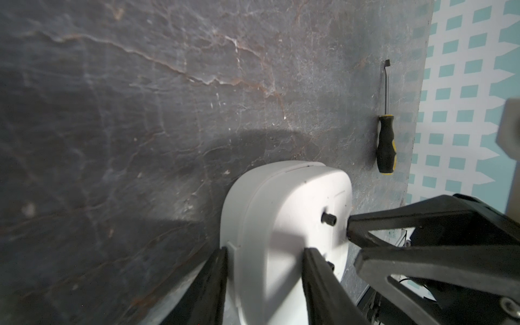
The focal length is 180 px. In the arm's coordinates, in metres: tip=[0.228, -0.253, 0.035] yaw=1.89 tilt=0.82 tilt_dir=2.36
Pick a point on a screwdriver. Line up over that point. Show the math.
Screwdriver: pixel (387, 151)
Going straight down, the gripper lands at: (262, 260)
Error right in the picture ≈ 0.254 m
Error up in the picture ≈ 0.034 m
Picture right, in the arm's axes = (cos(yaw), sin(yaw)) = (cos(1.89), sin(1.89)) = (-0.314, 0.949)
Picture up, in the arm's axes = (-sin(yaw), cos(yaw)) = (-0.949, -0.314)
Move = error right × picture right + error up × picture up = 0.254 × (-0.314, 0.949) + 0.034 × (-0.949, -0.314) = (-0.112, 0.230) m
Goal = tip + move = (0.228, -0.253) + (-0.112, 0.230) = (0.116, -0.023) m
Distance to move = √((-0.112)² + 0.230²) = 0.256 m
Lined up before the move (within 0.02 m)? 0.256 ≥ 0.02, so no
